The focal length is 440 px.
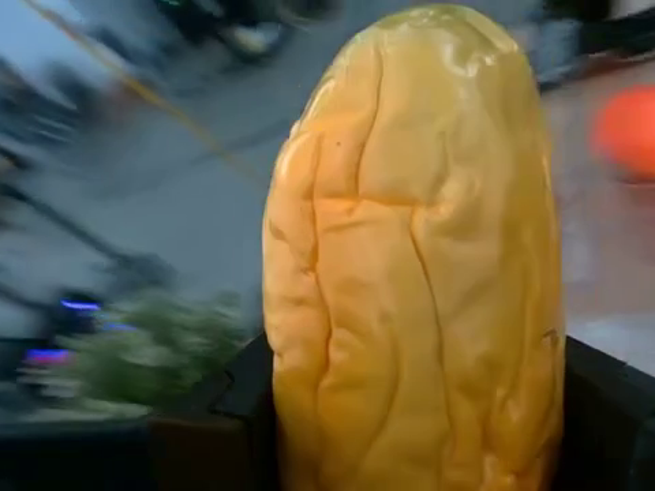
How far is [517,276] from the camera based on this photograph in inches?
2.52

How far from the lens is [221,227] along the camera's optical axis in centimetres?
288.1

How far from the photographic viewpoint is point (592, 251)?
1.185 ft

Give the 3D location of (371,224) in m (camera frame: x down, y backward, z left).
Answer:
(-0.003, -0.066, -0.007)

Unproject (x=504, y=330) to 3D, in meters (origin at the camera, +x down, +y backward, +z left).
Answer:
(0.013, -0.063, -0.026)

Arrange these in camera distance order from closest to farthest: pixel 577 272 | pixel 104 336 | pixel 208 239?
pixel 104 336 → pixel 577 272 → pixel 208 239

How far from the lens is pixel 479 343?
0.06 m

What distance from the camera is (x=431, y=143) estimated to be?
6.5 cm

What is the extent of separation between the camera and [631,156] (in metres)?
0.35

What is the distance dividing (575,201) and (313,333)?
41.5cm

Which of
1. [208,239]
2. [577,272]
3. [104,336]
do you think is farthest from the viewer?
[208,239]

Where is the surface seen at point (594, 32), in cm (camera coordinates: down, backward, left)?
(-24.4, -47.5, -30.4)

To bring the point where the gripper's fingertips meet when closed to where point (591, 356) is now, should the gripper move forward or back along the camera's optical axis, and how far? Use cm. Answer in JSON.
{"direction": "back", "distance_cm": 3.4}

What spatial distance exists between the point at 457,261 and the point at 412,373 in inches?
0.69

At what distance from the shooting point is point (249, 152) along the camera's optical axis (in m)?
3.32

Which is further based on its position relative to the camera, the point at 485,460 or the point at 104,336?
the point at 104,336

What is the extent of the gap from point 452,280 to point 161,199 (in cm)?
360.5

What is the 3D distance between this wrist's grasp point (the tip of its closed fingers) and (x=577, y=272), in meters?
0.32

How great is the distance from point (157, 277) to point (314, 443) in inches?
119.66

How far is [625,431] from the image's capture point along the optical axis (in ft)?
0.18

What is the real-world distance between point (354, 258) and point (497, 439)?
3.4 cm

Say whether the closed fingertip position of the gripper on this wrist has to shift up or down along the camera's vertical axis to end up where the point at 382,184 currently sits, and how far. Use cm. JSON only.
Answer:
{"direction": "up", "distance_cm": 2.9}

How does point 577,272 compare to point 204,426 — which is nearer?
point 204,426

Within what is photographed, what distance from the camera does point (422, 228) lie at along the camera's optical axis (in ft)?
0.21

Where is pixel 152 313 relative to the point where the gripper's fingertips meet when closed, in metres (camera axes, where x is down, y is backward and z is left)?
(0.028, -0.217, 0.144)
